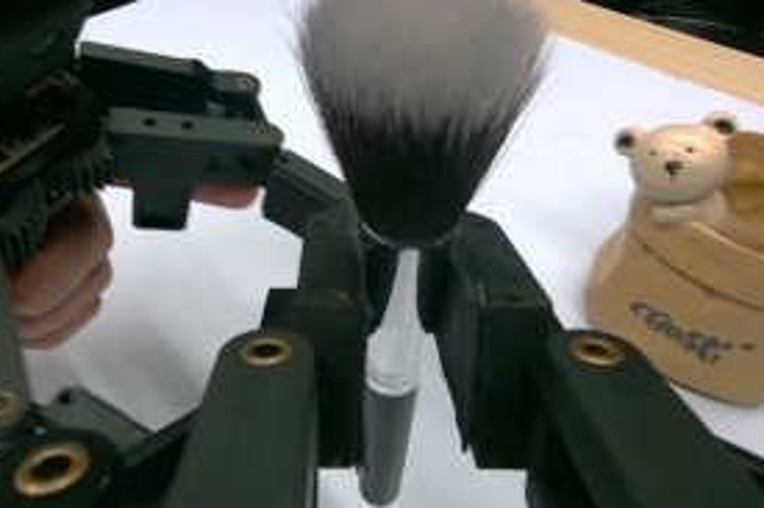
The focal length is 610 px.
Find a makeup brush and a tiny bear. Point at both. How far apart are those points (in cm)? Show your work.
Makeup brush: at (423, 37), depth ≈ 6.5 cm
Tiny bear: at (679, 156), depth ≈ 18.2 cm
Difference in the image plane ≈ 9.2 cm
Depth difference = 18.2 - 6.5 = 11.7 cm
Total distance = sqrt(difference in the image plane^2 + depth difference^2) = sqrt(9.2^2 + 11.7^2) = 14.9 cm
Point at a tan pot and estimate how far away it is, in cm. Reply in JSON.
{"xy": [729, 298], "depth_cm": 19.3}
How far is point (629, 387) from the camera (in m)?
0.063
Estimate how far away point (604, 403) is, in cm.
6.0
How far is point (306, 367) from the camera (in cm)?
6.6
